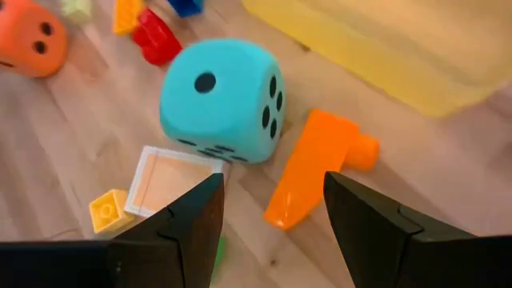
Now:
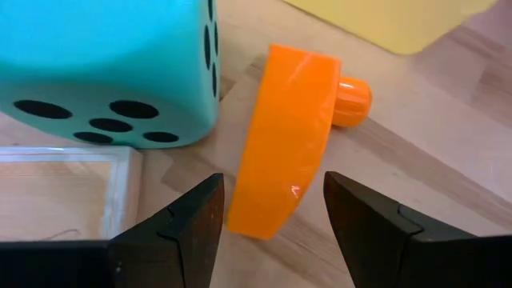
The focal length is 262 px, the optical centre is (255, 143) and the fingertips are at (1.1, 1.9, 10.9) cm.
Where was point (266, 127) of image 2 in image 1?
[300, 159]
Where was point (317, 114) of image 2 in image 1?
[334, 155]
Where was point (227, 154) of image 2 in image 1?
[278, 172]
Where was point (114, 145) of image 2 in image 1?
[216, 157]
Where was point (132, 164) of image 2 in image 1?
[223, 169]
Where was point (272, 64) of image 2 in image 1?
[310, 120]
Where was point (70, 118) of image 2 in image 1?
[196, 146]
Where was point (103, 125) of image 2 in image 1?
[210, 150]
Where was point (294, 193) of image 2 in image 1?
[312, 200]
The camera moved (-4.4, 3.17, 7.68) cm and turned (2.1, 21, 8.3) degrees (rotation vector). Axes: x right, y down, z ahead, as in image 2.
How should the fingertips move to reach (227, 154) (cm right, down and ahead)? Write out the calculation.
In image 1: (278, 172)
Lens distortion: small
Without the rotation = (278, 172) rotated by (-2.1, -21, -8.3) degrees = (185, 186)
Disparity in x = 185 - 227 = -42 px
Pixels from centre = 185 - 255 = -70 px
Depth = (focal length × move right - pixels from centre × move ahead) / disparity = (262 × (-4.4) - (-70) × 7.68) / (-42) = (-1152.8 - (-537.6)) / (-42) = -615.2 / (-42) = 14.6 cm
Right of the camera = (x - centre x) × depth / focal length = (227 - 255) × 14.6 / 262 = -1.6 cm
Down from the camera = (y - centre y) × depth / focal length = (154 - 143) × 14.6 / 262 = 0.6 cm
From the fingertips = (right, down, depth) - fingertips = (-1.6, 0.6, 14.6) - (1.1, 1.9, 10.9) = (-2.7, -1.3, 3.7) cm
Would the fingertips close on that exact spot? no
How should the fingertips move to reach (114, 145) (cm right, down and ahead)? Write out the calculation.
In image 1: (216, 157)
Lens distortion: small
Without the rotation = (216, 157) rotated by (-2.1, -21, -8.3) degrees = (111, 183)
Disparity in y = 183 - 145 = 38 px
Pixels from centre = 183 - 143 = 40 px
Depth = (focal length × move down - pixels from centre × move ahead) / disparity = (262 × 3.17 - 40 × 7.68) / 38 = (830.54 - 307.2) / 38 = 523.34 / 38 = 13.8 cm
Right of the camera = (x - centre x) × depth / focal length = (114 - 255) × 13.8 / 262 = -7.4 cm
Down from the camera = (y - centre y) × depth / focal length = (145 - 143) × 13.8 / 262 = 0.1 cm
From the fingertips = (right, down, depth) - fingertips = (-7.4, 0.1, 13.8) - (1.1, 1.9, 10.9) = (-8.5, -1.8, 2.9) cm
Would the fingertips close on that exact spot? no
